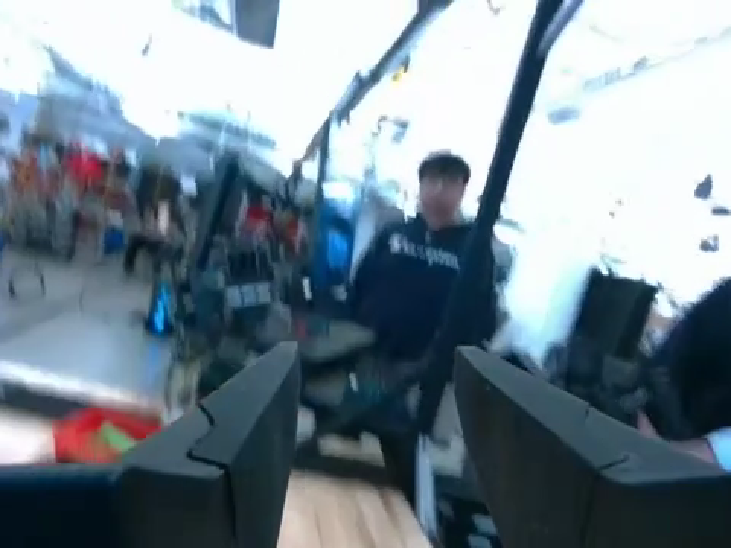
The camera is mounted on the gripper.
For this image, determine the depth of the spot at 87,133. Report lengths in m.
~3.38 m

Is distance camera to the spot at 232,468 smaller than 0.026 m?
no

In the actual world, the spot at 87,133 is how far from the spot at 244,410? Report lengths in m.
~3.99 m

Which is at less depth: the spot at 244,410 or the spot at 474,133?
the spot at 244,410

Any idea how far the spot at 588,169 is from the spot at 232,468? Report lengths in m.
~3.42 m

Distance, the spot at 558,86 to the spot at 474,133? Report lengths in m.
~0.57 m

